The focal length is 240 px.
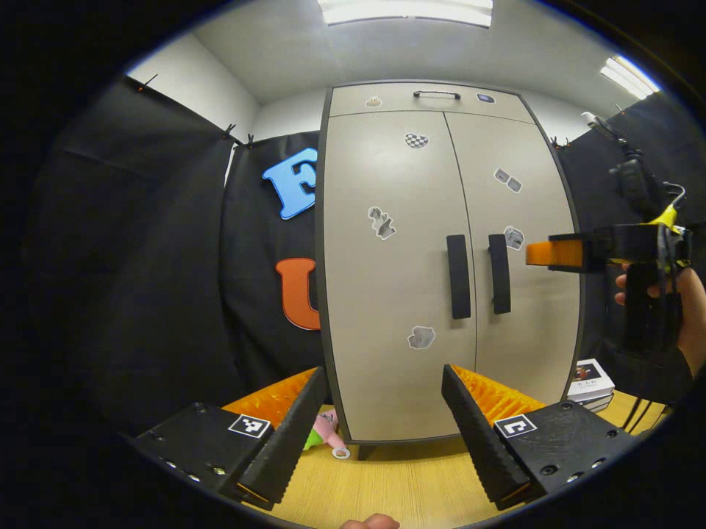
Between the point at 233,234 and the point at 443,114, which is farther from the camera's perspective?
the point at 233,234

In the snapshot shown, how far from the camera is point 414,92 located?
1.218 feet

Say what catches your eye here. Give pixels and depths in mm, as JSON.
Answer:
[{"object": "handle", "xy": [437, 94], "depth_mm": 370}, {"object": "beige double-door shoe cabinet", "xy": [393, 242], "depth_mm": 364}]

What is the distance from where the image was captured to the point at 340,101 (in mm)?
401

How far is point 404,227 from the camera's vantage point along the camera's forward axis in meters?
0.362

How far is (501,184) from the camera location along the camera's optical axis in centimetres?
33.5

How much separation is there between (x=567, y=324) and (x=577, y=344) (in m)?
0.070

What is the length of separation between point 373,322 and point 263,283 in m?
0.582

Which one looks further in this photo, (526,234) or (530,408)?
(526,234)

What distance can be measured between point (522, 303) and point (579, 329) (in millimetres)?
167

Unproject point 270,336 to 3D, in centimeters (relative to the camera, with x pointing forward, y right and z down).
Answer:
(80.6, -31.8, 30.1)

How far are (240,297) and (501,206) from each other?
86.4 centimetres

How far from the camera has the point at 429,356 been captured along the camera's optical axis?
0.345m

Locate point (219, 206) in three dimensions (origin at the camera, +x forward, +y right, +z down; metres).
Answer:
(0.776, -0.522, -0.250)

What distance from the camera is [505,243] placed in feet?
0.992

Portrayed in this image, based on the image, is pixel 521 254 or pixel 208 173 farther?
pixel 208 173

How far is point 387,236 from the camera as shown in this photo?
36.6cm

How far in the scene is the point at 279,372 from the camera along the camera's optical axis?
802 millimetres
